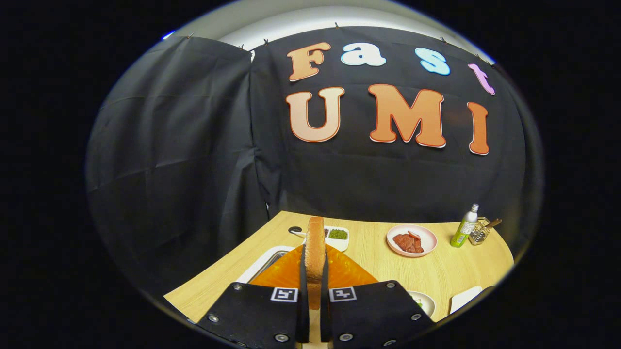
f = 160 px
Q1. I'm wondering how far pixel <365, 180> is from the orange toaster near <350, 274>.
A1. 27.6 in

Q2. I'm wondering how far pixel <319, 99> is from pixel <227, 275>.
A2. 36.4 in

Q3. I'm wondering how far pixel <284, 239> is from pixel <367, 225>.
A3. 14.1 in

